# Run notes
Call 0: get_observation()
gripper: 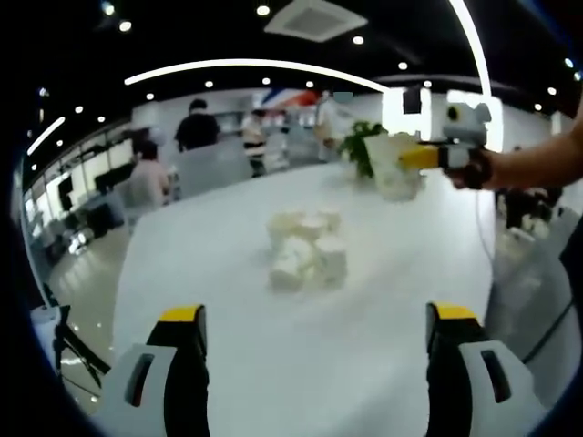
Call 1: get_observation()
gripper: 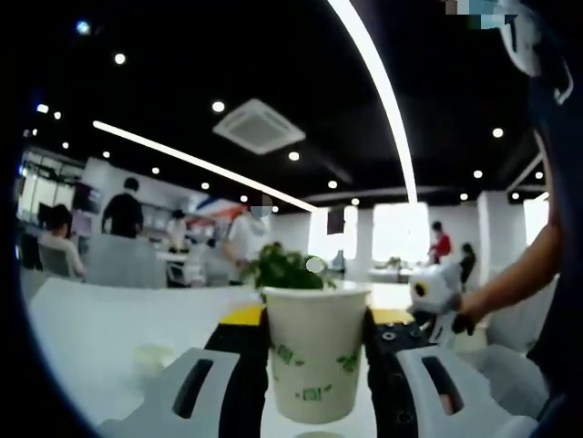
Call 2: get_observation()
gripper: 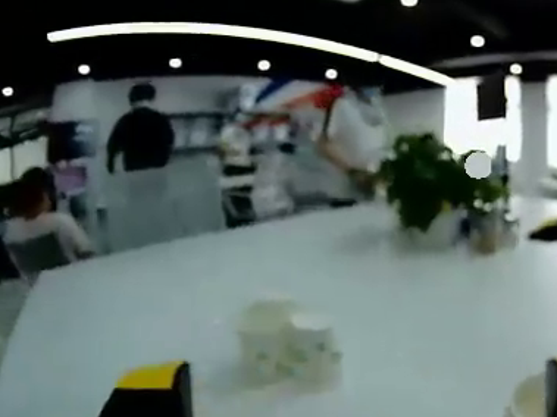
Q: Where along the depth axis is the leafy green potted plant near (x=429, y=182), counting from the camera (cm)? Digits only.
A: 66.9
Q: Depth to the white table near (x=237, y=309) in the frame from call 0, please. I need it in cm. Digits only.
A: 29.1
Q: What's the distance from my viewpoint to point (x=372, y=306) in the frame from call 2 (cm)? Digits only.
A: 50.1
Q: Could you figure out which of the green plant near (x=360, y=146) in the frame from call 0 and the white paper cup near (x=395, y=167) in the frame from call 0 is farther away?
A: green plant
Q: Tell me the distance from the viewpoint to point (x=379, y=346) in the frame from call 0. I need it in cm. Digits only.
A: 22.2
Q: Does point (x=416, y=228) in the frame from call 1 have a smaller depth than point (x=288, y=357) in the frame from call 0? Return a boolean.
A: false
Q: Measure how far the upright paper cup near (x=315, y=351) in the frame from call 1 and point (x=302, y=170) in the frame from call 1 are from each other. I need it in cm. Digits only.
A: 419.0
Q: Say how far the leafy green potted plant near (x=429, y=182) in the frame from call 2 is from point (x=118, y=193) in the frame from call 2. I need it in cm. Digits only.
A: 97.0
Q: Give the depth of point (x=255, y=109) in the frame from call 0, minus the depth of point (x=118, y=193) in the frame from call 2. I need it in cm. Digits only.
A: 331.0
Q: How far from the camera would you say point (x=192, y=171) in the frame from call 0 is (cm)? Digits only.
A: 91.2
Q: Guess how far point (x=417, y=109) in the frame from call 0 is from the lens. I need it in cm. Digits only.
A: 157.2
